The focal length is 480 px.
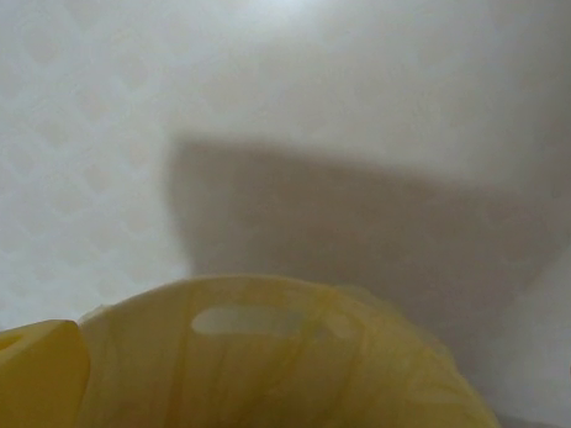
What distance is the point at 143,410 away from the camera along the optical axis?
1.096 ft

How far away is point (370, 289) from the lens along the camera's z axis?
1.437 feet

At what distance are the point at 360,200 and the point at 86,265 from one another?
0.277m

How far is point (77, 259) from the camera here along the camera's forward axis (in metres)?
0.477

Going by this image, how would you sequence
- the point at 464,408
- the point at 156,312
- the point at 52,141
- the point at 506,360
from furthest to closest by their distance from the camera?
1. the point at 506,360
2. the point at 52,141
3. the point at 156,312
4. the point at 464,408

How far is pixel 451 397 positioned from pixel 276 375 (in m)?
0.131

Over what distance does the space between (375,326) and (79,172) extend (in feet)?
0.877

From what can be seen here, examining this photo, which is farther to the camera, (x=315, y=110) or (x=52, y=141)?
(x=52, y=141)

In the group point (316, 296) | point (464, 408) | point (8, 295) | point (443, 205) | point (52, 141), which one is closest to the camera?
point (464, 408)

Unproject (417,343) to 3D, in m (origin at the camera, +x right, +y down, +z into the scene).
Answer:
(0.081, 0.079, 0.292)

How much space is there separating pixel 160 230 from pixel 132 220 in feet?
0.083

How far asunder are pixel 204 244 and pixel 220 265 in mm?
27

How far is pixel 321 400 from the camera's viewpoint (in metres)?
0.354

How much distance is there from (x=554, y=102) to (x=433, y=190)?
103 mm

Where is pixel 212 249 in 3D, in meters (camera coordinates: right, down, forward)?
(-0.064, 0.031, 0.437)

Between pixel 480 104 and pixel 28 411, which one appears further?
pixel 480 104

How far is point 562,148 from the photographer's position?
317 millimetres

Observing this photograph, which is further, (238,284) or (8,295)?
(8,295)

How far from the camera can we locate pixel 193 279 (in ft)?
0.982

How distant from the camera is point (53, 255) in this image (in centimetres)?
48.0

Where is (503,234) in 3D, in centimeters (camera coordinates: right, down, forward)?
(17.5, 1.7, 37.5)

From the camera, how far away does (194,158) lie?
376mm

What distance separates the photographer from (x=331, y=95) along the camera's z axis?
323 millimetres
